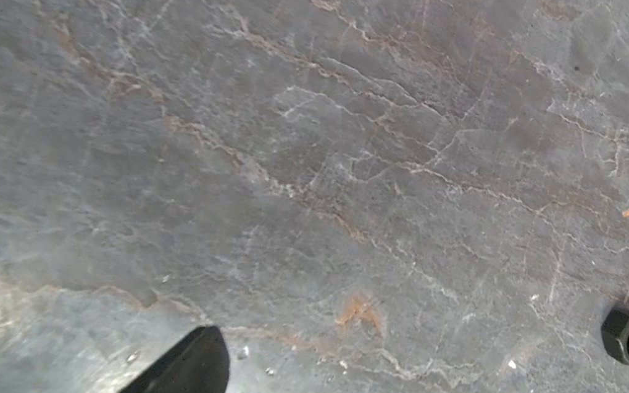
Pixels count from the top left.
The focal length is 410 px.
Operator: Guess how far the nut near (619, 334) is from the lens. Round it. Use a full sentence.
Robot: The camera sees the nut near (619, 334) at a depth of 7 inches.
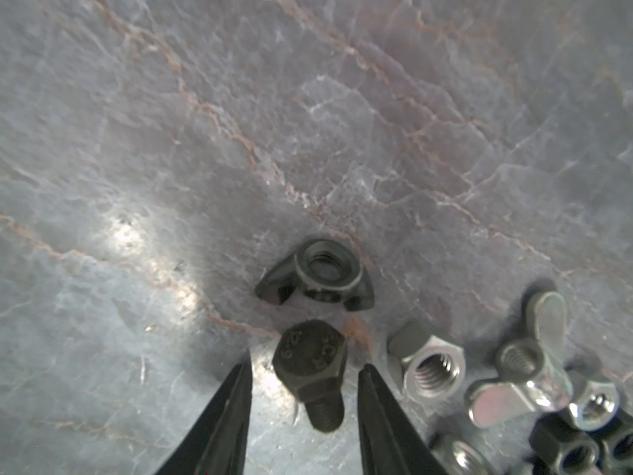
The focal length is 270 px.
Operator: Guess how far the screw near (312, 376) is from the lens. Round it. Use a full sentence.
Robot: The camera sees the screw near (312, 376) at a depth of 3 inches.
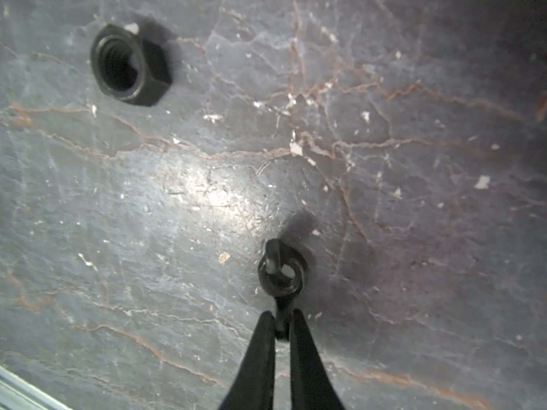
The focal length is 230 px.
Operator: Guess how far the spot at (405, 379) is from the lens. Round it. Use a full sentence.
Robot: The camera sees the spot at (405, 379) at a depth of 4 inches.
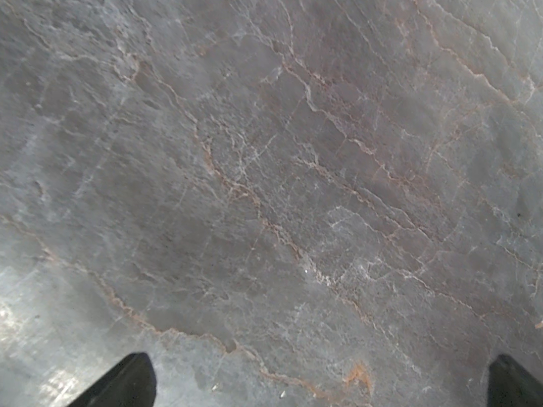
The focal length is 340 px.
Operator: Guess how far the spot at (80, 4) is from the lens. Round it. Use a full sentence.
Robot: The camera sees the spot at (80, 4) at a depth of 5 inches.
